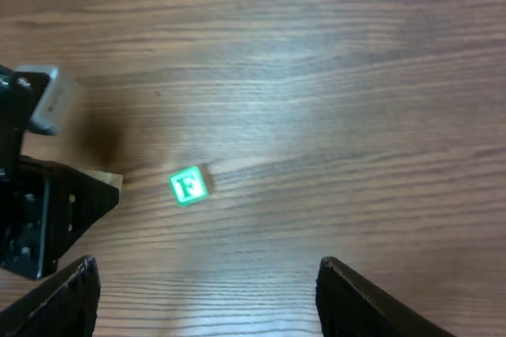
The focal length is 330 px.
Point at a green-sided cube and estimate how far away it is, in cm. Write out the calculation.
Position in the image: (186, 182)
Edges: (182, 171), (195, 202)
Size in the image = √((195 − 182)² + (202 − 171)²) = 34 px
True size ≈ 3.0 cm
Depth = focal length × true size ÷ size in the image = 330 × 3.0 ÷ 34 = 29.1 cm
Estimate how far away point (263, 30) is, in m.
0.313
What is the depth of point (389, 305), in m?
0.065
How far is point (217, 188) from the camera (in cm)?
32.5
